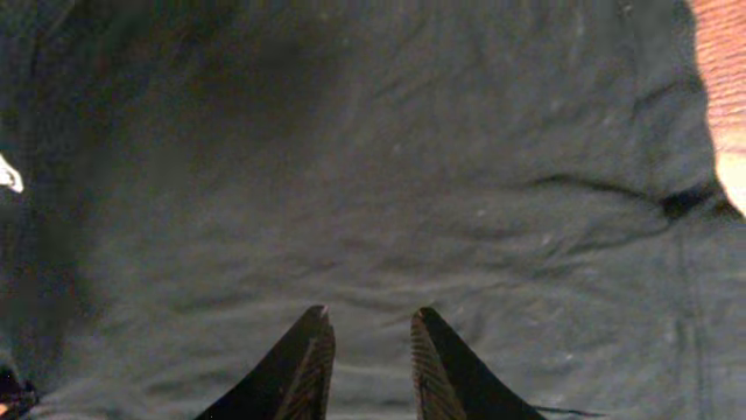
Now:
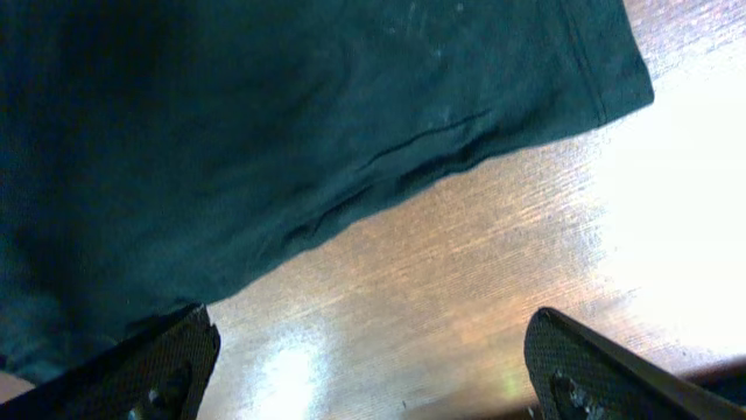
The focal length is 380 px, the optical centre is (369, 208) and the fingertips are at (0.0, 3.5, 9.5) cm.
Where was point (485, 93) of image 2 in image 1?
[601, 401]
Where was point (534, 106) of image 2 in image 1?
out of view
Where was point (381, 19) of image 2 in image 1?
[525, 308]
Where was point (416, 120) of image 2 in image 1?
[528, 394]
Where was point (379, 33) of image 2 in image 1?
[517, 317]
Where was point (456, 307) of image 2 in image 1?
out of view
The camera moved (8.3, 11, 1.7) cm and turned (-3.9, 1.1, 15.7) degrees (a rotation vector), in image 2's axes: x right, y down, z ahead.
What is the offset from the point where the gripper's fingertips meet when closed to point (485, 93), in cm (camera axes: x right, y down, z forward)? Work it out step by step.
Match in image 1: (601, 401)
Lens distortion: small
Corrected for the turn = (601, 401) rotated by (3.9, -1.1, -15.7) degrees = (624, 302)
Shift in y = 302 - 93 = 209 px
Pixels from centre = 302 - 208 = 94 px
Depth = (focal length · move down - pixels from centre · move ahead) / shift = (380 · 11 - 94 · 1.7) / 209 = (4180 - 159.8) / 209 = 4020.2 / 209 = 19.2 cm
Right of the camera = (x - centre x) · depth / focal length = (485 - 369) · 19.2 / 380 = 5.9 cm
Down from the camera = (y - centre y) · depth / focal length = (93 - 208) · 19.2 / 380 = -5.8 cm
Offset = (right, down, depth) - fingertips = (5.9, -5.8, 19.2) - (0.0, 3.5, 9.5) = (5.9, -9.3, 9.7) cm
Between the fingers? no
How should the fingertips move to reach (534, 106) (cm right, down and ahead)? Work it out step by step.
Match in image 1: out of view, so can't triangulate
Depth ≈ 18.8 cm
Right of the camera = (x - centre x) · depth / focal length = (534 - 369) · 18.8 / 380 = 8.2 cm
Down from the camera = (y - centre y) · depth / focal length = (106 - 208) · 18.8 / 380 = -5.0 cm
Offset = (right, down, depth) - fingertips = (8.2, -5.0, 18.8) - (0.0, 3.5, 9.5) = (8.2, -8.5, 9.3) cm
Between the fingers? no
